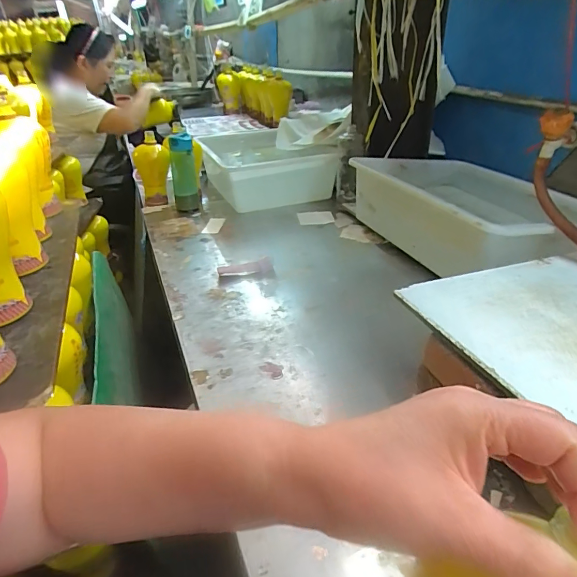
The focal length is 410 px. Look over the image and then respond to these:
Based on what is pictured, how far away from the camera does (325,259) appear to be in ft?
3.158

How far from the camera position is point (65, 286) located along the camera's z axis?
0.563m

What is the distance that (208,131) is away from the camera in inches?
61.42

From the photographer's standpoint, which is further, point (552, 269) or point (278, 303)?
point (278, 303)

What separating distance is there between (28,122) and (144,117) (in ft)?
3.076

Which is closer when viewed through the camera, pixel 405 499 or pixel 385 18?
pixel 405 499

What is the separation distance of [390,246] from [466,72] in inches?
23.88

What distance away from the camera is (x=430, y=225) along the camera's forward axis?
788 millimetres

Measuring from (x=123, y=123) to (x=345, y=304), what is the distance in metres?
1.096

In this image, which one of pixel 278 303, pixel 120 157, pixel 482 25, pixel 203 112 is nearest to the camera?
pixel 278 303

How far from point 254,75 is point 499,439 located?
1.697 m

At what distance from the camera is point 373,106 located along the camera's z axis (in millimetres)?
998

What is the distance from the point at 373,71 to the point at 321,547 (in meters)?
1.014

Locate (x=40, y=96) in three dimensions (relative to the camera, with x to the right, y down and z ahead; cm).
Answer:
(-62.6, -48.3, 102.3)

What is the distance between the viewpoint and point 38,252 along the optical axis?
589 mm

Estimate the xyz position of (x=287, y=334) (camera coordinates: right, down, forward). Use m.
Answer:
(-0.001, 0.081, 0.709)

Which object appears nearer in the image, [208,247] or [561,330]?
[561,330]

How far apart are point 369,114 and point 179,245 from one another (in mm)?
584

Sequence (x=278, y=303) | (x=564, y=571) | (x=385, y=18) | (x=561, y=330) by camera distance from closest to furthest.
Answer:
(x=564, y=571) < (x=561, y=330) < (x=278, y=303) < (x=385, y=18)

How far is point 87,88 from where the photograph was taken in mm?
1290

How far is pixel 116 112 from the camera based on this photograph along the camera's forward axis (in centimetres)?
137.8

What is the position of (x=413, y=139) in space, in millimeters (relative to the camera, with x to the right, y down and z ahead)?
(342, -405, 1108)

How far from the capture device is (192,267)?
913 mm
